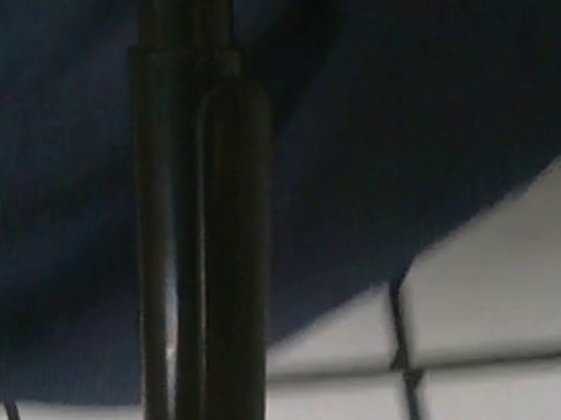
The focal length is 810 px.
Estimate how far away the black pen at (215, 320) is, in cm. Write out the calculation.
Real span ≈ 1.2 cm
Opposite edges: (141, 324), (264, 319)
Apparent span = √((264 − 141)² + (324 − 319)²) = 123 px
Distance from the camera = focal length × real span ÷ apparent span = 810 × 1.2 ÷ 123 = 7.9 cm
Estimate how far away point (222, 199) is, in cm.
7.2
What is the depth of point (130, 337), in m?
0.18
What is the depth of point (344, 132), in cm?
14.8
